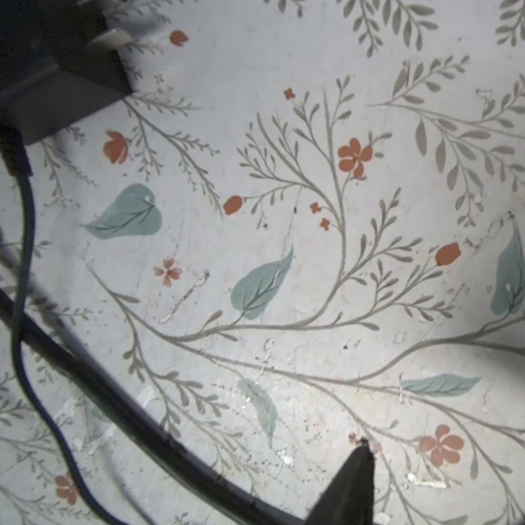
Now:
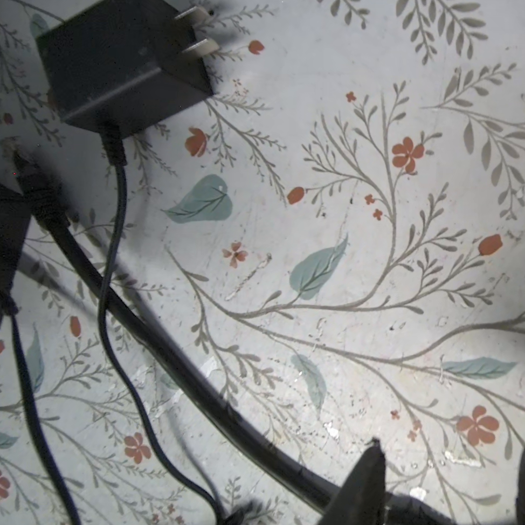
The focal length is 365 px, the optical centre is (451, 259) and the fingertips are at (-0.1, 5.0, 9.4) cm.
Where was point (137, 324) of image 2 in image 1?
[58, 354]
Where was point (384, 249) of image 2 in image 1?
[334, 261]
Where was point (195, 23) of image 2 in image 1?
[105, 10]
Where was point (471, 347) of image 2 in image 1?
[431, 364]
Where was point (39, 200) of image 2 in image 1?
out of view
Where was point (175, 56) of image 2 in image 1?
[79, 49]
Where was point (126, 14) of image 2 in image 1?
[12, 0]
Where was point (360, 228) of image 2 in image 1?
[307, 239]
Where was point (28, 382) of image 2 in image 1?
out of view
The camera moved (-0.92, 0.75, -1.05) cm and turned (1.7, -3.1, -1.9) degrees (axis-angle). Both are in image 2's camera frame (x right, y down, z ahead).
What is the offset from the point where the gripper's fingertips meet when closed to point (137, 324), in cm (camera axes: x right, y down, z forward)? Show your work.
Same point in image 1: (58, 354)
Lens distortion: small
Corrected for the turn = (58, 354) rotated by (-1.7, 3.1, 1.9) degrees = (93, 348)
Disparity in x = 93 - 137 = -44 px
Pixels from centre = 93 - 451 = -358 px
Depth = (focal length * move right - pixels from centre * move ahead) / disparity = (365 * (-0.92) - (-358) * (-1.05)) / (-44) = (-335.8 - 375.9) / (-44) = -711.7 / (-44) = 16.2 cm
Right of the camera ~ -14.0 cm
Down from the camera ~ 2.7 cm
Offset = (right, down, depth) - fingertips = (-14.0, 2.7, 16.2) - (-0.1, 5.0, 9.4) = (-13.9, -2.3, 6.8) cm
Between the fingers? no
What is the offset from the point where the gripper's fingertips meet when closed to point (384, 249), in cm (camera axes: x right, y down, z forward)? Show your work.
Same point in image 1: (334, 261)
Lens distortion: small
Corrected for the turn = (334, 261) rotated by (-1.7, 3.1, 1.9) degrees = (355, 268)
Disparity in x = 355 - 384 = -29 px
Pixels from centre = 355 - 451 = -96 px
Depth = (focal length * move right - pixels from centre * move ahead) / disparity = (365 * (-0.92) - (-96) * (-1.05)) / (-29) = (-335.8 - 100.8) / (-29) = -436.6 / (-29) = 15.1 cm
Right of the camera = (x - centre x) * depth / focal length = (384 - 451) * 15.1 / 365 = -2.8 cm
Down from the camera = (y - centre y) * depth / focal length = (249 - 259) * 15.1 / 365 = -0.4 cm
Offset = (right, down, depth) - fingertips = (-2.8, -0.4, 15.1) - (-0.1, 5.0, 9.4) = (-2.7, -5.4, 5.7) cm
Between the fingers? no
